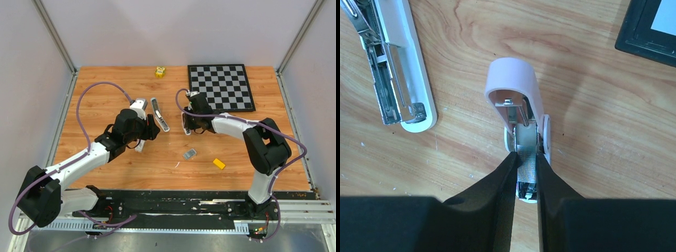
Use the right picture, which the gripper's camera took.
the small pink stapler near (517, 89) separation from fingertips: 6.0cm.
